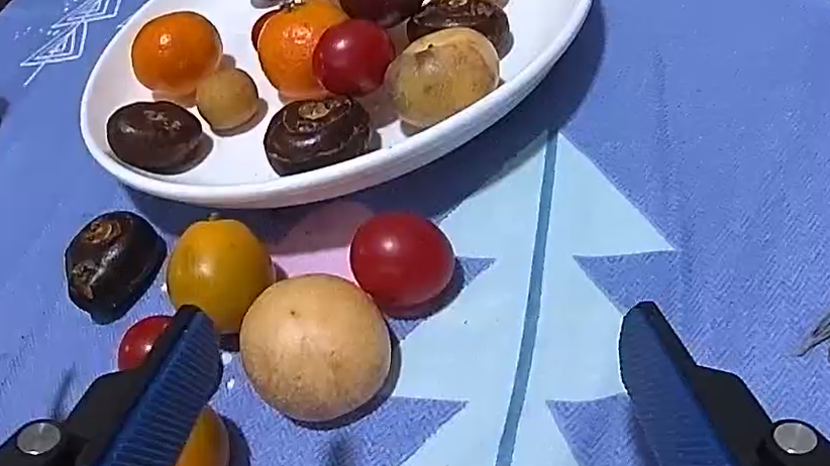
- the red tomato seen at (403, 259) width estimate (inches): 1.2
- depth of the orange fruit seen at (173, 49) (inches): 11.1
